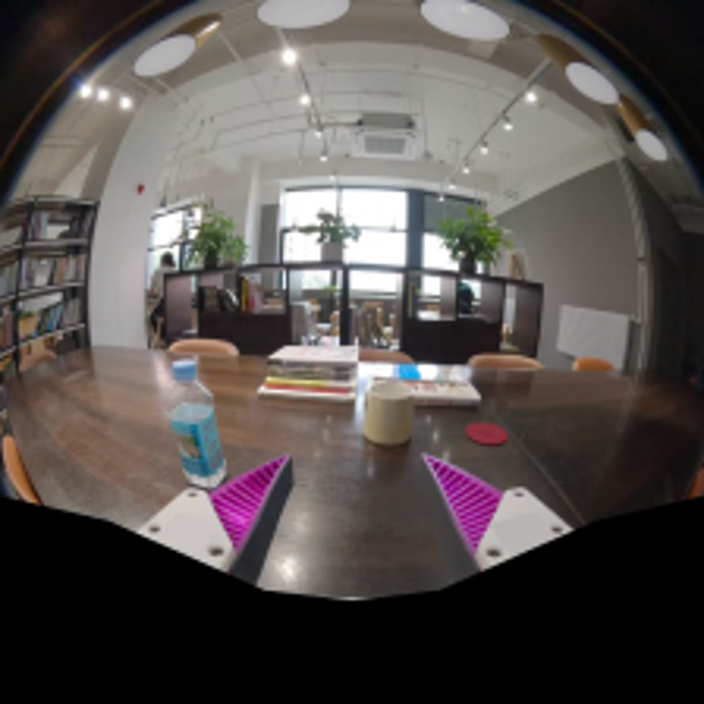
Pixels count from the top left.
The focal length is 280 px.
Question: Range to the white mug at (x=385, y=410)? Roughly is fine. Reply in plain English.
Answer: 439 mm from the camera.

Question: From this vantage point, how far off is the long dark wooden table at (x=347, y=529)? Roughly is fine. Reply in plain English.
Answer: Estimated at 262 mm.

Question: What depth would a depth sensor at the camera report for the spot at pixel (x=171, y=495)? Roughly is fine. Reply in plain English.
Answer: Its depth is about 266 mm.

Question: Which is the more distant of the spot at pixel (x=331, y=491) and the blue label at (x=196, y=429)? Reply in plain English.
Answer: The spot at pixel (x=331, y=491) sits farther back.

